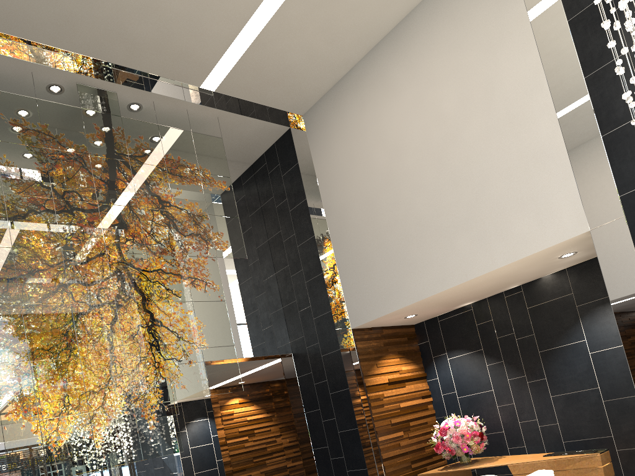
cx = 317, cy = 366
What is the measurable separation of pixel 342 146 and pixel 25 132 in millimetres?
3695

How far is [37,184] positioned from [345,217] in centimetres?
363

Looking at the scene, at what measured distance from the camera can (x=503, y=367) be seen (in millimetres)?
6972

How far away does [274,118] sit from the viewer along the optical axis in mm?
7486

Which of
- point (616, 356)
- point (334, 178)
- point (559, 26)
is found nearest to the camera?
point (559, 26)

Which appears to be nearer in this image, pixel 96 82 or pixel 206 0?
pixel 206 0

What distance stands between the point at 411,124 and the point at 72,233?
3941 mm

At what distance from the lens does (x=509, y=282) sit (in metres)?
6.40

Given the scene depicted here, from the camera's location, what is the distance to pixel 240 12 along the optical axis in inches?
217

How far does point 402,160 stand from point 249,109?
91.5 inches

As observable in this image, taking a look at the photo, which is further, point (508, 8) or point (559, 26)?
point (508, 8)

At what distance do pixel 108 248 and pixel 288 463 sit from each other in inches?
261

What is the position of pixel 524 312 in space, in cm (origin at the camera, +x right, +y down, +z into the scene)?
(259, -68, 669)

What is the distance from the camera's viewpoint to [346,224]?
710cm

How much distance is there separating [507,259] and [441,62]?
231 cm

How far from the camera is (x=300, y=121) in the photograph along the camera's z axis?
7609 mm

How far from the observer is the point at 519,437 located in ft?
22.6

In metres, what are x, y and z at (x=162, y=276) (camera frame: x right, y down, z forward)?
(-1.78, -1.03, 6.12)

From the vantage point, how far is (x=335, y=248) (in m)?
7.30

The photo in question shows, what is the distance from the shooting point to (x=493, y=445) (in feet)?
23.6

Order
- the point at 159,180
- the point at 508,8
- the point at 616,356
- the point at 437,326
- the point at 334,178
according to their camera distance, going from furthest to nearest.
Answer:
the point at 437,326 > the point at 334,178 > the point at 159,180 > the point at 616,356 > the point at 508,8

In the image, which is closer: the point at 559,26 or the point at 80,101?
the point at 559,26

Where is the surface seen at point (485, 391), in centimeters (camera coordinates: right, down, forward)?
(227, 34, 721)
